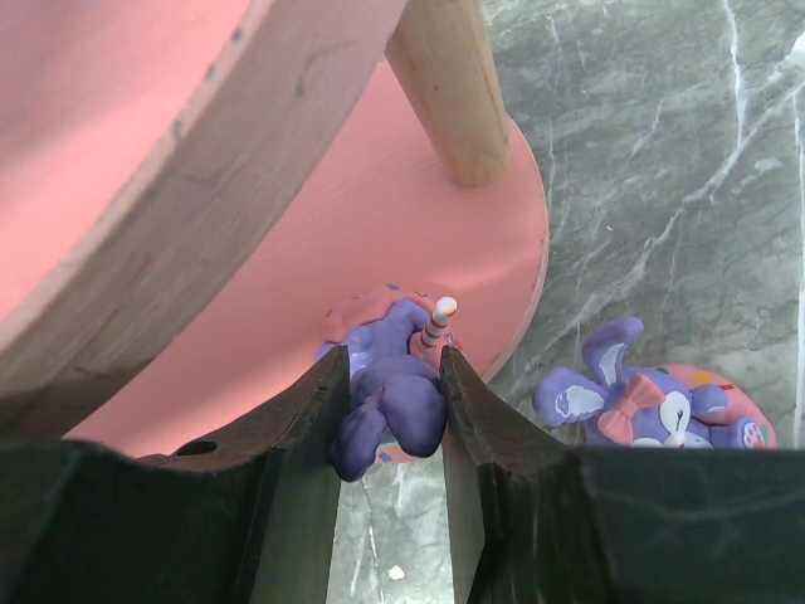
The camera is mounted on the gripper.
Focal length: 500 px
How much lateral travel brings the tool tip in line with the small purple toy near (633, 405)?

2.9 inches to the right

